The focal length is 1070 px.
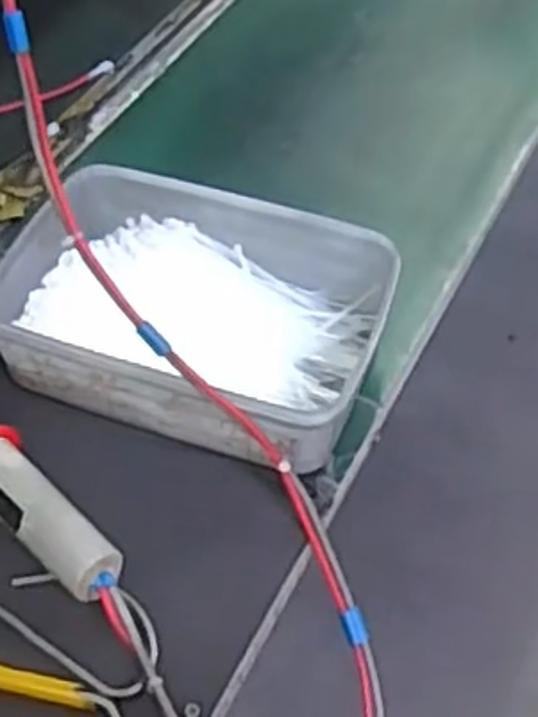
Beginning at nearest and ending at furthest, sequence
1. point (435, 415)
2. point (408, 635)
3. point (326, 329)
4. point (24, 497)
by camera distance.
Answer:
point (24, 497)
point (326, 329)
point (408, 635)
point (435, 415)

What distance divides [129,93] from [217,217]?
0.720ft

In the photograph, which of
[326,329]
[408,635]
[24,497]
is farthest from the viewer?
[408,635]

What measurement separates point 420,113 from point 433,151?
0.05 m

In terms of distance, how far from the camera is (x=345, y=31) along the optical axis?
2.946 ft

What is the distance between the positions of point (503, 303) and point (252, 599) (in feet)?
3.55

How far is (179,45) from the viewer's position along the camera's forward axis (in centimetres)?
89.3

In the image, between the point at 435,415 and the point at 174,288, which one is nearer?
the point at 174,288

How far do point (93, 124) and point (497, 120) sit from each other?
316 millimetres

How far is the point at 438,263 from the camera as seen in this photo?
2.339 ft

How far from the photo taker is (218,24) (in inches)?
35.81

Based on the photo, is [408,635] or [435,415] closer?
[408,635]

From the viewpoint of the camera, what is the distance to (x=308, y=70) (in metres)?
0.87

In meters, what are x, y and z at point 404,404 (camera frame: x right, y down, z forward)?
(0.181, 0.059, 1.440)

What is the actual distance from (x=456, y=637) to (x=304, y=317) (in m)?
0.78

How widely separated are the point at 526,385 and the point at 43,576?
1.06m

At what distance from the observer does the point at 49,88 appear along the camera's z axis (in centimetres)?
82.4

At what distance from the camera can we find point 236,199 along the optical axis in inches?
26.78

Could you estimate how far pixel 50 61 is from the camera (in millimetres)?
845

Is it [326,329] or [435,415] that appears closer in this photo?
[326,329]

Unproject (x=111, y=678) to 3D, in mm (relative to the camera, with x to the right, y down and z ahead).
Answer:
(-79, 158, 552)

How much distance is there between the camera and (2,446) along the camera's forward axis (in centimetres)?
59.0

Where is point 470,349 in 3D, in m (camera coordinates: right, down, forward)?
(0.286, -0.015, 1.521)
